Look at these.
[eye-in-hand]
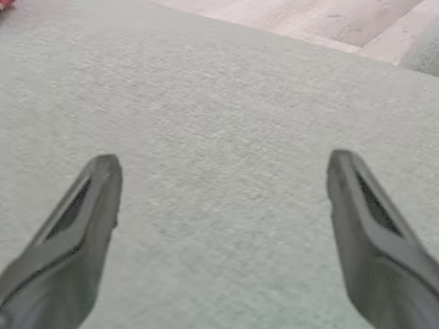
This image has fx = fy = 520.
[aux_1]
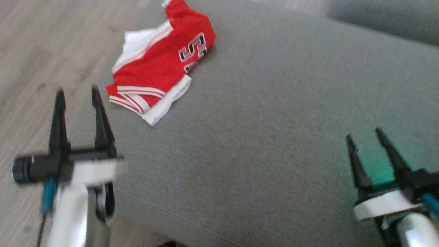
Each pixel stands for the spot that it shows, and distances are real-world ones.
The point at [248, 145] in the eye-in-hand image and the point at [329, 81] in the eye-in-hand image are 9.4 centimetres apart.
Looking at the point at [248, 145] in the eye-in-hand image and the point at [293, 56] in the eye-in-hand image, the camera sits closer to the point at [248, 145] in the eye-in-hand image.
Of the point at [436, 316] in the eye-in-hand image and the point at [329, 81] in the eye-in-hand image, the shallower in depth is the point at [436, 316] in the eye-in-hand image.
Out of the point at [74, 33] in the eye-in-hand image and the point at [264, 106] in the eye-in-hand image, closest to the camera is the point at [264, 106] in the eye-in-hand image.
